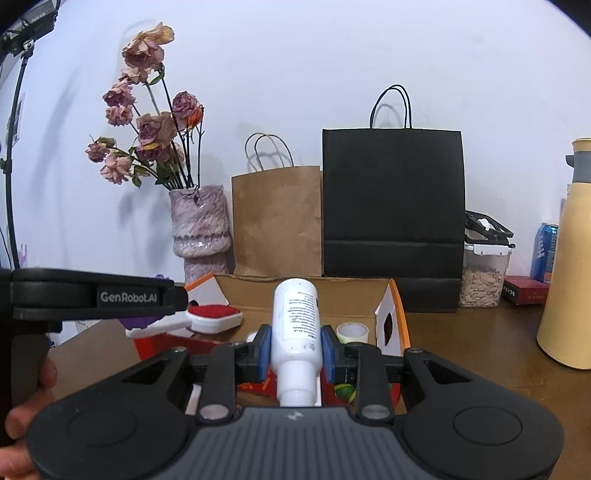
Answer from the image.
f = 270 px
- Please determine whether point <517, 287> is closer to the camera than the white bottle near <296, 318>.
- No.
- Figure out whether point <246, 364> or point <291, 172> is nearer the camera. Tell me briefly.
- Point <246, 364>, it seems.
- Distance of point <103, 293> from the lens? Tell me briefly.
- 9.3 centimetres, roughly.
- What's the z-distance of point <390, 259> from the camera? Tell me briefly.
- Maybe 46.0 centimetres.
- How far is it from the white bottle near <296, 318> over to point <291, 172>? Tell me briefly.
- Estimated: 44.1 centimetres.
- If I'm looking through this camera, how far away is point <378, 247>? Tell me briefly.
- About 46.2 centimetres.
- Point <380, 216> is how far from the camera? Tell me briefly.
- Around 44.9 centimetres.
